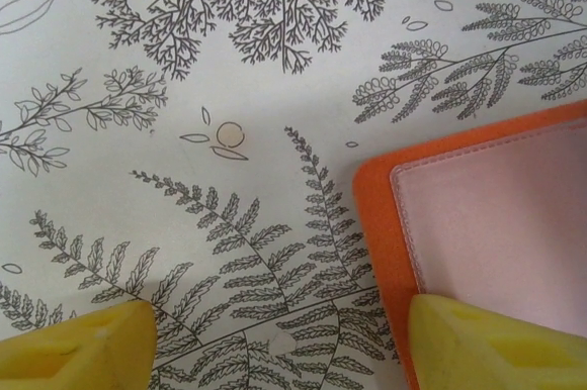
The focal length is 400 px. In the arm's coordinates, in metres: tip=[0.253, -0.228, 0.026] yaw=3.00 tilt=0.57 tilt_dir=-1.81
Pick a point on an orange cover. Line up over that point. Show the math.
Orange cover: pixel (373, 190)
Spot straight below the gripper: (279, 306)
Gap right in the image ≈ 0.024 m
Gap up in the image ≈ 0.031 m
Image right, in the arm's axes = (cos(yaw), sin(yaw)) = (cos(3.00), sin(3.00)) = (-0.990, 0.141)
Image up, in the arm's axes = (-sin(yaw), cos(yaw)) = (-0.141, -0.990)
Move = gap right × image right + gap up × image up = 0.024 × (-0.990, 0.141) + 0.031 × (-0.141, -0.990) = (-0.028, -0.027) m
Target = tip + move = (0.253, -0.228) + (-0.028, -0.027) = (0.225, -0.255) m
Distance to move = √((-0.028)² + (-0.027)²) = 0.039 m
Lined up before the move (within 0.02 m)? 0.039 ≥ 0.02, so no
